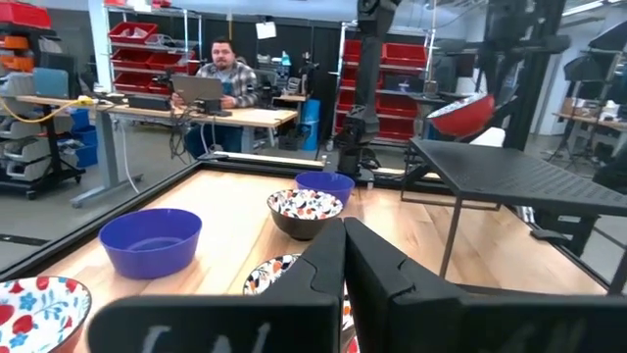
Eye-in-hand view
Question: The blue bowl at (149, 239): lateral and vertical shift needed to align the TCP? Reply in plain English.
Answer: 10 in to the left and 7 in down to line up with the blue bowl at (149, 239).

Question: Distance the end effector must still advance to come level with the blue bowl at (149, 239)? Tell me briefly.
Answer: 12 in from the fingertips.

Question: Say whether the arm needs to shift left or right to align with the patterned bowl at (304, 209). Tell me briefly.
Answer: Hmm, left.

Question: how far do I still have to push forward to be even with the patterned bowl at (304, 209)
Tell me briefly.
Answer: Still 16 in.

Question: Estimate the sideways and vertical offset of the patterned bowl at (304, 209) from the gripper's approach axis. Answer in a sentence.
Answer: The in-plane displacement from the gripper axis to the patterned bowl at (304, 209) amounts to 1 in to the left and 7 in down.

